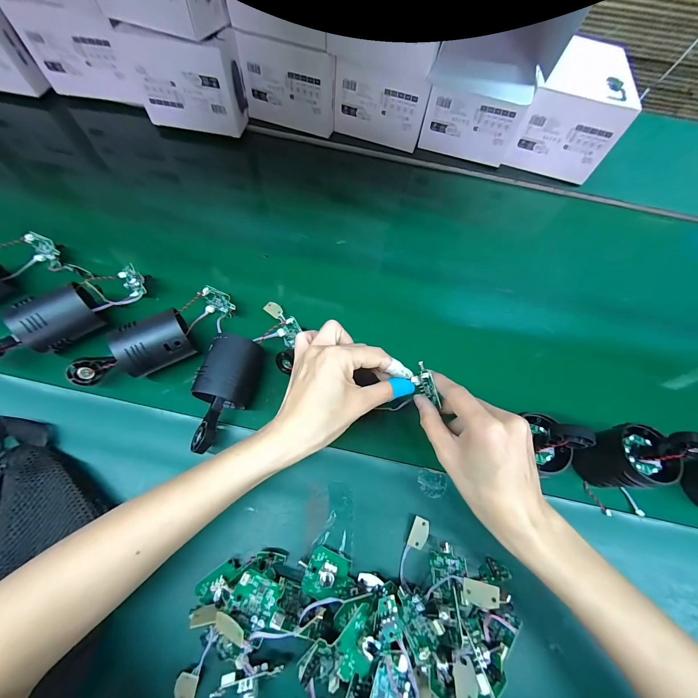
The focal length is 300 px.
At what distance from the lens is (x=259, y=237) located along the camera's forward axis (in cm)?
74.7

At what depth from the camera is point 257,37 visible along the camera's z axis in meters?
0.438

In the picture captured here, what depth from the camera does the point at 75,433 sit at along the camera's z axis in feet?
1.111

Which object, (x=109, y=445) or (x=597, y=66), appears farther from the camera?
(x=597, y=66)

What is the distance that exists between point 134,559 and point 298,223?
716 millimetres

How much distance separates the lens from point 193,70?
1.416 ft

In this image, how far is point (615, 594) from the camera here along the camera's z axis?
0.195 meters

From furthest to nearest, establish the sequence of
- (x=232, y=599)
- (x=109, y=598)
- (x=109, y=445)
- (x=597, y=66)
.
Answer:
(x=597, y=66) > (x=109, y=445) > (x=232, y=599) > (x=109, y=598)

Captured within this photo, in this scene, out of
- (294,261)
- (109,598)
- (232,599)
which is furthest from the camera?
(294,261)

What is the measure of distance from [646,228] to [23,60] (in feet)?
5.305

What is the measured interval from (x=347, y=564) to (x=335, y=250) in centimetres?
71.9

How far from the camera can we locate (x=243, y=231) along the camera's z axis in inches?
28.59

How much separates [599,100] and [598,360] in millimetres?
1202

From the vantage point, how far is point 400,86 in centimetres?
45.9

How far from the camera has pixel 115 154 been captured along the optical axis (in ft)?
1.980

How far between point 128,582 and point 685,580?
1.561ft

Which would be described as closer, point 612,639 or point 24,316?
point 612,639

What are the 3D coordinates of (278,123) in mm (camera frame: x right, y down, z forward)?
(-123, -397, 526)

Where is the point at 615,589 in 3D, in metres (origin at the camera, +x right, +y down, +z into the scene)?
(0.176, 0.159, 0.197)

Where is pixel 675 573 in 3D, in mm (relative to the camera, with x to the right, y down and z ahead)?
(314, 216, 287)

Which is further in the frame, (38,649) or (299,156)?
(299,156)

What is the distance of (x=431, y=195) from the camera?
0.633m

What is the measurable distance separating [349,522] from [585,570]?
0.588 feet
